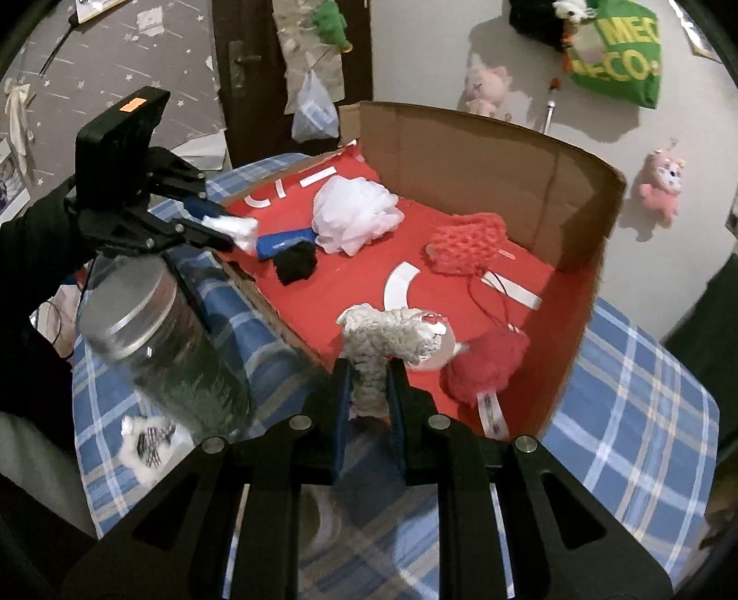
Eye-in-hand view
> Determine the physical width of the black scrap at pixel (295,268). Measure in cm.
4.2 centimeters wide.
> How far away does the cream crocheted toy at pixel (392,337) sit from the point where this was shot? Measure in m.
Approximately 0.118 meters.
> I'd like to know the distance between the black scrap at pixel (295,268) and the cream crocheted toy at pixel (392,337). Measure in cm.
It's about 16.8 centimeters.
